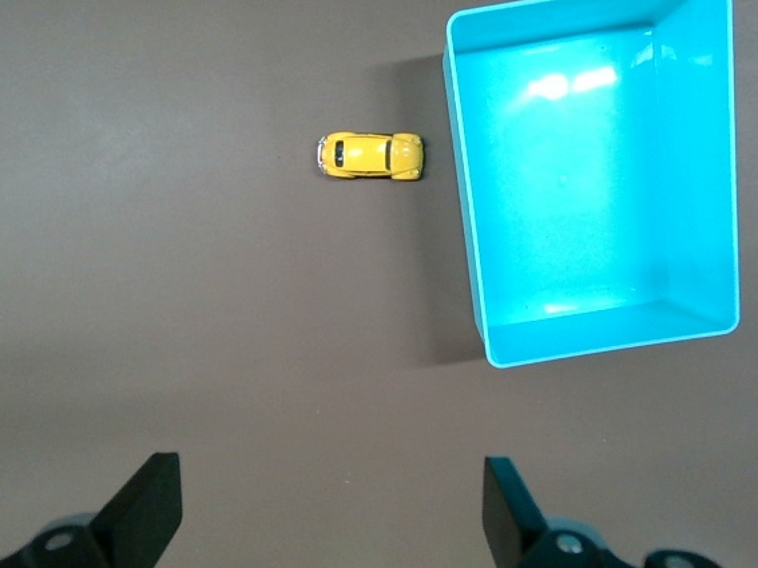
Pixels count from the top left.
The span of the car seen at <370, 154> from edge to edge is 43 mm.
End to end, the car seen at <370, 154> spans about 112 mm.
